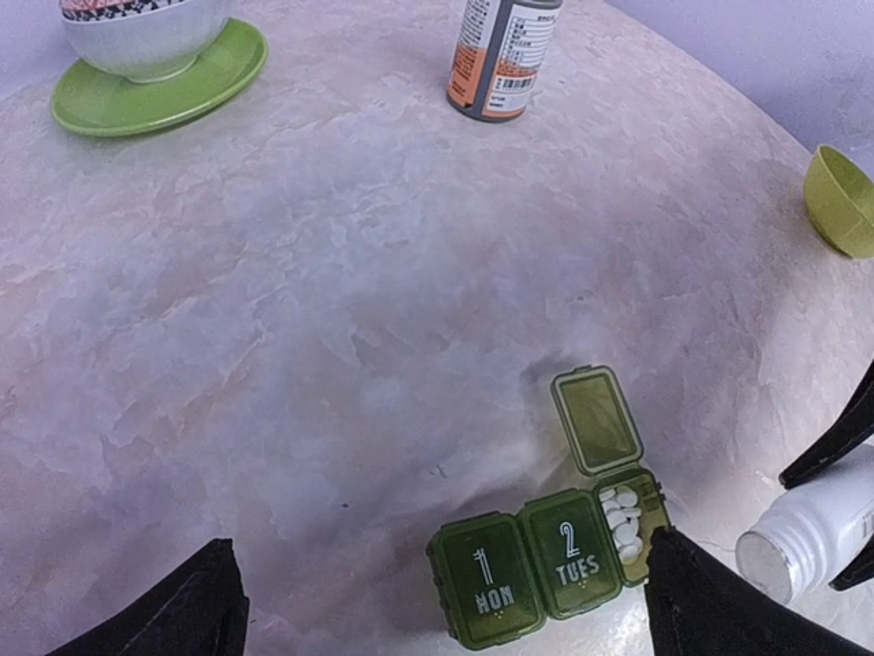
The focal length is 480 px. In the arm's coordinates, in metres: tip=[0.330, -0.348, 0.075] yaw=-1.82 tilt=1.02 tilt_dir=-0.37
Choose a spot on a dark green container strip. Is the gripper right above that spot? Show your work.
Dark green container strip: pixel (505, 567)
Spot straight below the gripper: (408, 580)
Gap right in the image ≈ 0.027 m
Gap up in the image ≈ 0.003 m
Image right, in the arm's axes = (cos(yaw), sin(yaw)) = (cos(-1.82), sin(-1.82)) = (-0.247, -0.969)
Image up, in the arm's axes = (-sin(yaw), cos(yaw)) = (0.969, -0.247)
Move = gap right × image right + gap up × image up = 0.027 × (-0.247, -0.969) + 0.003 × (0.969, -0.247) = (-0.004, -0.027) m
New position = tip + move = (0.330, -0.348) + (-0.004, -0.027) = (0.326, -0.375) m
Distance to move = √((-0.004)² + (-0.027)²) = 0.027 m
Lined up (within 0.02 m)? 0.027 ≥ 0.02, so no
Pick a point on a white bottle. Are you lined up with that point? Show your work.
White bottle: pixel (817, 526)
Spot straight below the gripper: (408, 580)
Gap right in the image ≈ 0.100 m
Gap up in the image ≈ -0.003 m
Image right, in the arm's axes = (cos(yaw), sin(yaw)) = (cos(-1.82), sin(-1.82)) = (-0.247, -0.969)
Image up, in the arm's axes = (-sin(yaw), cos(yaw)) = (0.969, -0.247)
Move = gap right × image right + gap up × image up = 0.100 × (-0.247, -0.969) + (-0.003) × (0.969, -0.247) = (-0.028, -0.096) m
New position = tip + move = (0.330, -0.348) + (-0.028, -0.096) = (0.302, -0.444) m
Distance to move = √((-0.028)² + (-0.096)²) = 0.100 m
Lined up (within 0.02 m)? 0.100 ≥ 0.02, so no
